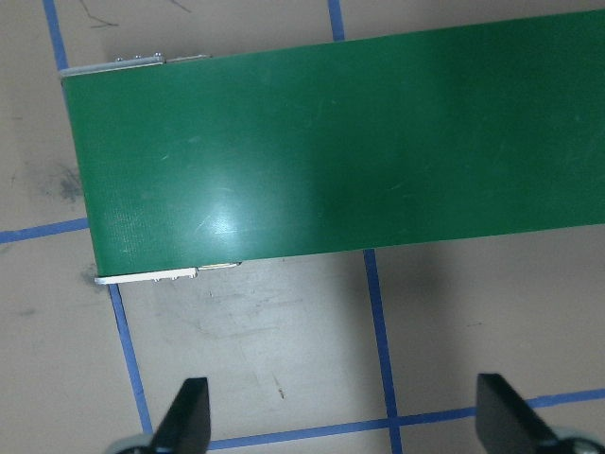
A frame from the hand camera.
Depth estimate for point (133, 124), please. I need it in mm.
Around 326 mm
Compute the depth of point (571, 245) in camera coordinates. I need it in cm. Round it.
Around 39 cm
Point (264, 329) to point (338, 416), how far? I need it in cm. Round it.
Around 11 cm
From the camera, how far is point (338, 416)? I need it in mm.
Around 429 mm
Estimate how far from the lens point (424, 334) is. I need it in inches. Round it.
Around 16 in
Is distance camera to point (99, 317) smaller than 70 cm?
Yes
